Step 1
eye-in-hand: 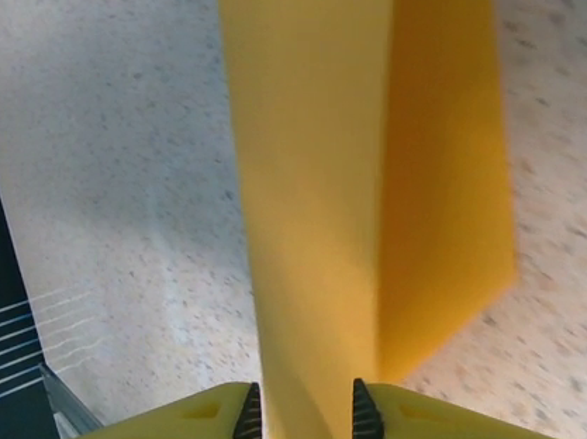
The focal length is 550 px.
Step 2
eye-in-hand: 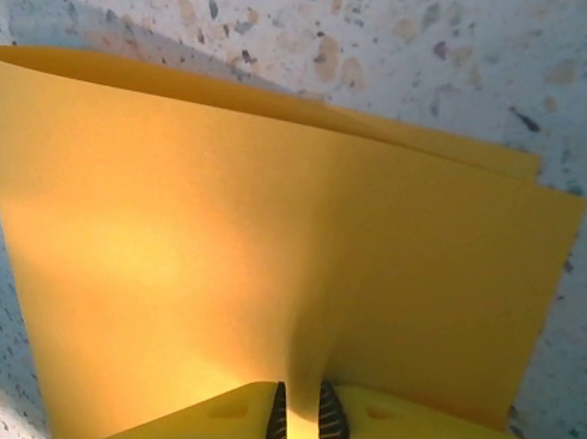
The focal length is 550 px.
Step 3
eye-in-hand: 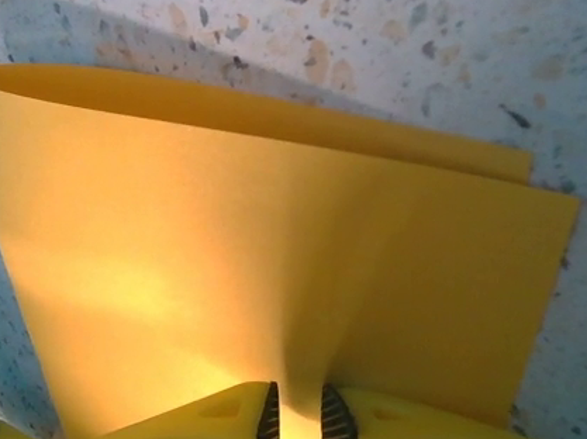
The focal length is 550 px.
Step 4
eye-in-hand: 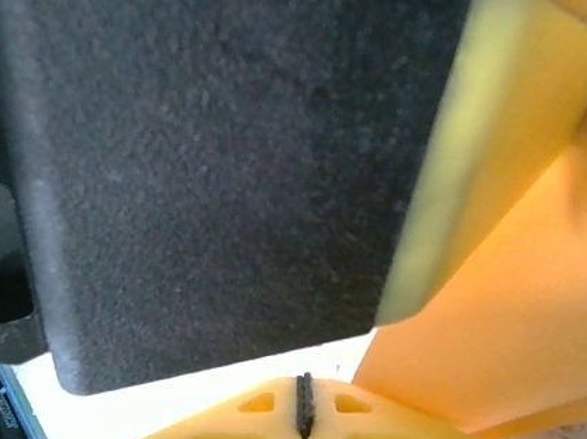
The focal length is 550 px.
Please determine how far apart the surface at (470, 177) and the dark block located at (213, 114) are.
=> 0.022 meters
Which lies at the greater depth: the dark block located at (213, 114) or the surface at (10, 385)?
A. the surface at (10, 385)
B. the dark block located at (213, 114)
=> A
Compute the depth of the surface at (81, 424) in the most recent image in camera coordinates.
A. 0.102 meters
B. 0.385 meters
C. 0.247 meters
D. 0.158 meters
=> C
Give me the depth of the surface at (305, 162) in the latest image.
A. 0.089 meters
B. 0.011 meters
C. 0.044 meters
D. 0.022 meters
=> C
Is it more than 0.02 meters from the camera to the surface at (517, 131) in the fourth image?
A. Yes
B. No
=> A
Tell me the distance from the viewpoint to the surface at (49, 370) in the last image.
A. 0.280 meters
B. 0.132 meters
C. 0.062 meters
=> A
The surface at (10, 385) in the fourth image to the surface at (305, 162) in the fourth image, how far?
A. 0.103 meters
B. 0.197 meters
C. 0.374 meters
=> C
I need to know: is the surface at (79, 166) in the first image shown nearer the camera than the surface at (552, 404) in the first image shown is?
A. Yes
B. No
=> B
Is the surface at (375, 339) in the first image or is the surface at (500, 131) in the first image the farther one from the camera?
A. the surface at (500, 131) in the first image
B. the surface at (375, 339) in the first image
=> B
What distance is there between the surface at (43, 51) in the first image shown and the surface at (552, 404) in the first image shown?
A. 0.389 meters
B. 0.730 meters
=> A
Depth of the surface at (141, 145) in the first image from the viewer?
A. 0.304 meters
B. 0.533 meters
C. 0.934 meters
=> A
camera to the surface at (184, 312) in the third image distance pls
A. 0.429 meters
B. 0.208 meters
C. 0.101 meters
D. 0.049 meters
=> C
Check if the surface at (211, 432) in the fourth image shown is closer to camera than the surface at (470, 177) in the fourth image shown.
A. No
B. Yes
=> A
